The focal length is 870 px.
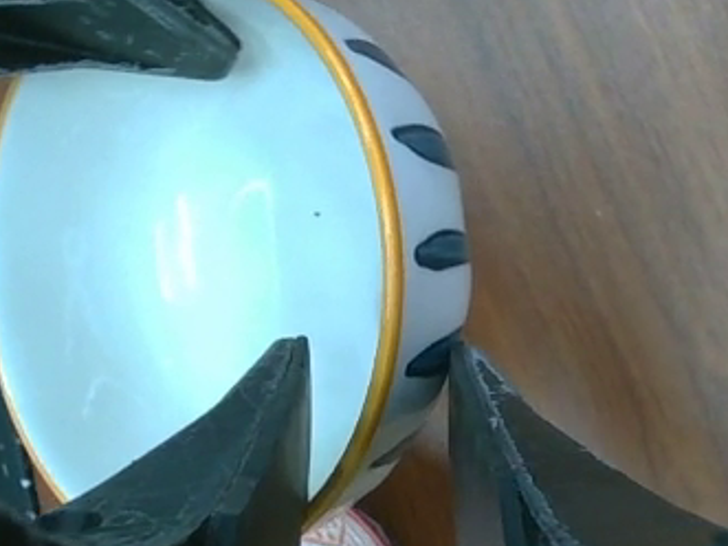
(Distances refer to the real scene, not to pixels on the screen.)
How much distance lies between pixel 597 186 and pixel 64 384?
171 mm

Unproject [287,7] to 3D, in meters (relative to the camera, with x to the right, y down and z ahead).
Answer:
(-0.012, -0.043, 0.140)

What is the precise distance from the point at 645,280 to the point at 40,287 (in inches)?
6.91

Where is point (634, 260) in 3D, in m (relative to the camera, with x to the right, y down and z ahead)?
(0.084, -0.004, 0.268)

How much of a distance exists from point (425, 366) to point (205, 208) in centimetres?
7.4

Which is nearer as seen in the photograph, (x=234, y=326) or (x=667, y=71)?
(x=234, y=326)

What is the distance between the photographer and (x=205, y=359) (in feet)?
0.609

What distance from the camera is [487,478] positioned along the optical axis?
0.096 metres

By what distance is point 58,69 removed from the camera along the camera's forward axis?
169mm

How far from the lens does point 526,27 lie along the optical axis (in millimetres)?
285

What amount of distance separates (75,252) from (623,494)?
14.2 cm

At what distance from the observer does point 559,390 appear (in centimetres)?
27.3

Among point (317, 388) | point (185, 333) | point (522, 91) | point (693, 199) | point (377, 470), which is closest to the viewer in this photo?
point (377, 470)

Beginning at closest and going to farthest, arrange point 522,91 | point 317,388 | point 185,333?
point 317,388, point 185,333, point 522,91

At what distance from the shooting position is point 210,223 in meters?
0.188

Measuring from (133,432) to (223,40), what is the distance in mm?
82

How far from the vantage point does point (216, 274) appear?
18.7 cm

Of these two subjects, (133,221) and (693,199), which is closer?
(133,221)

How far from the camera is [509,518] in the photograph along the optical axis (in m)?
0.079

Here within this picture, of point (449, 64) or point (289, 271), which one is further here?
point (449, 64)

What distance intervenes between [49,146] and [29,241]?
0.021m

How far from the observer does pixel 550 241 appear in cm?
27.7

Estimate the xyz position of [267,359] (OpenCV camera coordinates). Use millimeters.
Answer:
(-15, 13, 135)
